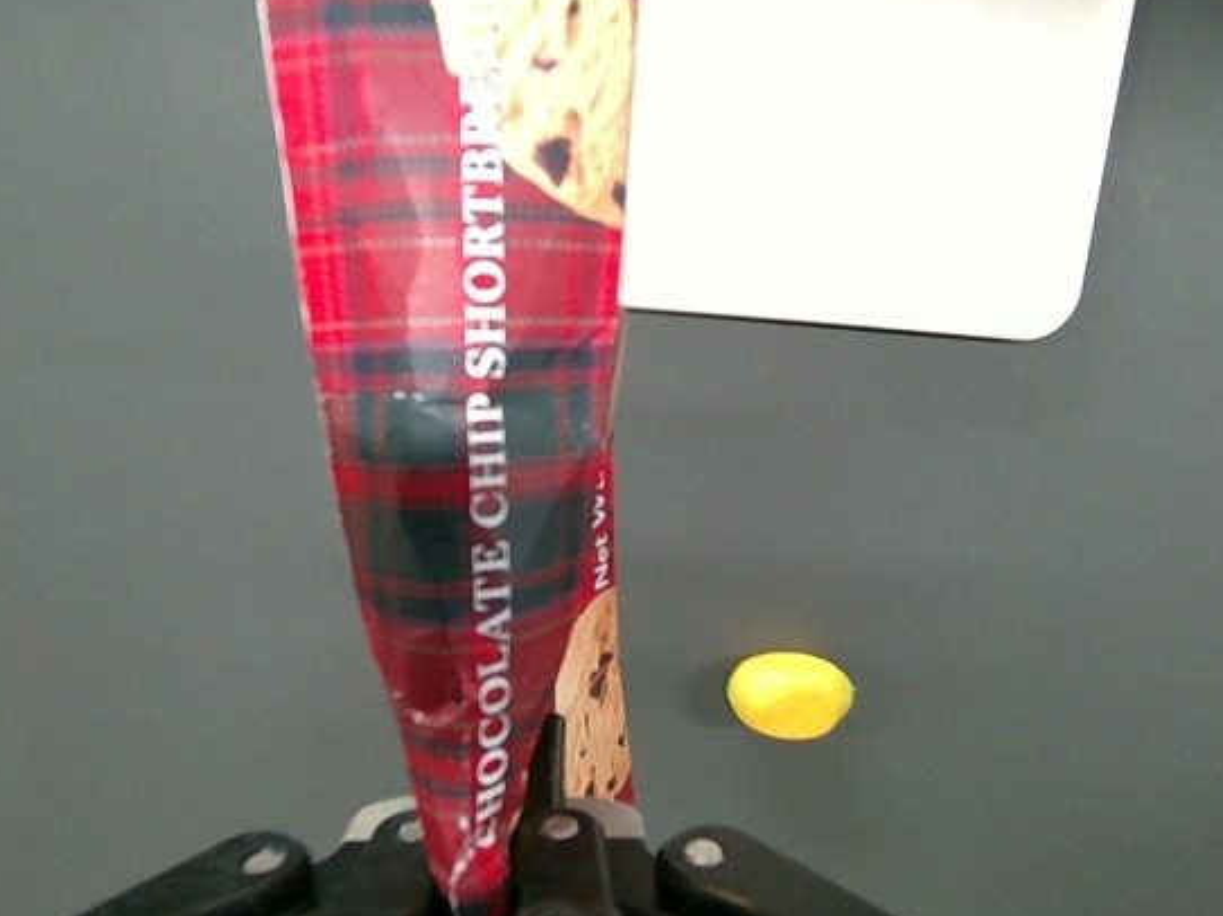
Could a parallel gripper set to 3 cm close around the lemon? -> Nope.
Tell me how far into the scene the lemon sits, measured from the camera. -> 57.7 cm.
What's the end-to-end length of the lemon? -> 8.4 cm.
